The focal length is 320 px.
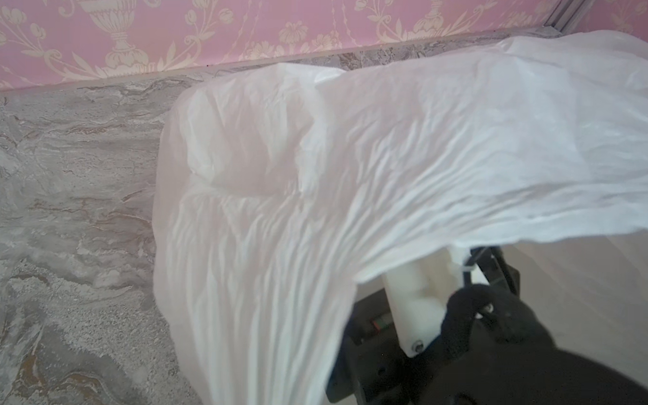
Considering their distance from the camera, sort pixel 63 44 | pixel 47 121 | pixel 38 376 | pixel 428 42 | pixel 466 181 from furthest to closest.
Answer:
pixel 428 42, pixel 63 44, pixel 47 121, pixel 38 376, pixel 466 181

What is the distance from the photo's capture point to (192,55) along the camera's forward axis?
0.495 metres

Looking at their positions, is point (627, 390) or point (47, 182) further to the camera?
point (47, 182)

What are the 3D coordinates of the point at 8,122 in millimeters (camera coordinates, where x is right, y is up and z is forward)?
(-426, 100, 368)

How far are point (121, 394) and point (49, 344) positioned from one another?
7.9cm

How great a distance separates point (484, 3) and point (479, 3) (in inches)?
0.53

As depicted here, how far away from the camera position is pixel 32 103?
39.0 cm

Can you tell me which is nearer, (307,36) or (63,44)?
(63,44)

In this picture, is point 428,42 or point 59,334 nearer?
point 59,334

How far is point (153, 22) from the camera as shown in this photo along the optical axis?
43.4 centimetres

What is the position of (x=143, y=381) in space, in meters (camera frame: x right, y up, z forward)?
(-0.150, -0.139, 0.260)

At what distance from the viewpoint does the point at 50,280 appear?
28.2cm

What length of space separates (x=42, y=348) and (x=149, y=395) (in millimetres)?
104

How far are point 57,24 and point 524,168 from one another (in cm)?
55.8

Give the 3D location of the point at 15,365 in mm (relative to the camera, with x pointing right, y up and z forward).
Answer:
(-259, -129, 244)

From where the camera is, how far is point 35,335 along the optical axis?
0.258m

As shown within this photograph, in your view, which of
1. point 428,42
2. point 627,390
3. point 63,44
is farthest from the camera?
point 428,42

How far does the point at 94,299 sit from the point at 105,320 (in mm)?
24

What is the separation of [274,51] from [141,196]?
13.45 inches

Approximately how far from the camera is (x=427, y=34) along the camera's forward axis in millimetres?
662

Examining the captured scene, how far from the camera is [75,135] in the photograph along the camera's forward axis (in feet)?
1.234

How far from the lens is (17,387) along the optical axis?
0.779 ft

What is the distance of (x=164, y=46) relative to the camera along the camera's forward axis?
0.466 meters
